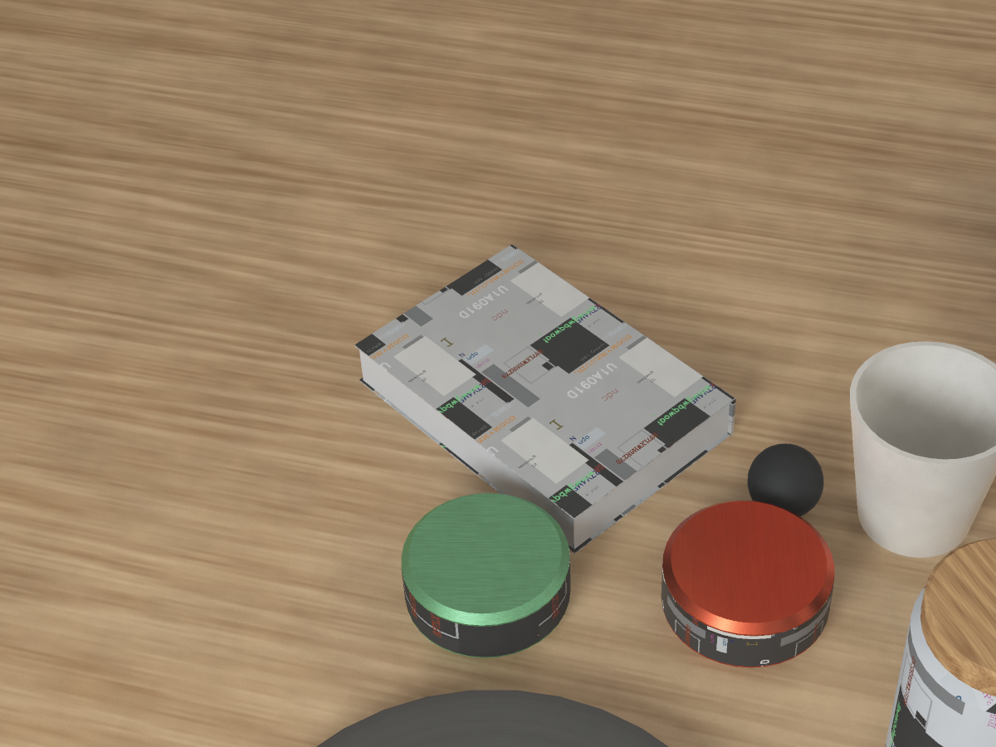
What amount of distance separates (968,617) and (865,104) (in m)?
0.553

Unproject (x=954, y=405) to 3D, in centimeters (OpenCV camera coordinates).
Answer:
(23.7, 1.7, 94.6)

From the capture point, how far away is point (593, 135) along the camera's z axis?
3.944ft

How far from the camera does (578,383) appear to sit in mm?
1002

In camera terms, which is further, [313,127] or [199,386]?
[313,127]

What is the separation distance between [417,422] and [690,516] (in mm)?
179

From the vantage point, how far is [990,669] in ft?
2.366

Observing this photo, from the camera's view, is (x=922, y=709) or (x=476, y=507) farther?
(x=476, y=507)

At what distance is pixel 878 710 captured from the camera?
2.889 feet

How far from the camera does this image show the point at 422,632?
3.007 ft

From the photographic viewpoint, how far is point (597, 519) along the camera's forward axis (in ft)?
3.139

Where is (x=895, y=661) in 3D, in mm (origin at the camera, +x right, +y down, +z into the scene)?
(196, 142, 900)

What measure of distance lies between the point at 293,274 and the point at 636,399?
249 millimetres

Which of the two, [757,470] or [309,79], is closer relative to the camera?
[757,470]

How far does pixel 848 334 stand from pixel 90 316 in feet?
1.481

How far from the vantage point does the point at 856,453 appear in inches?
36.21

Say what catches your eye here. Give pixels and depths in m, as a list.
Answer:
- can (747, 583): 0.893 m
- ball (786, 478): 0.939 m

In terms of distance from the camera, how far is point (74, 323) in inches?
43.11
